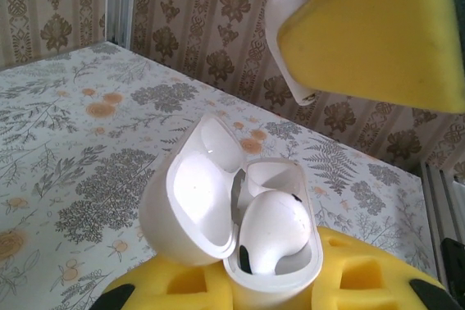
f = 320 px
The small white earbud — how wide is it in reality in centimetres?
1.5

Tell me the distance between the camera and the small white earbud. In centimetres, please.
6.4

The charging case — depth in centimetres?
5.6

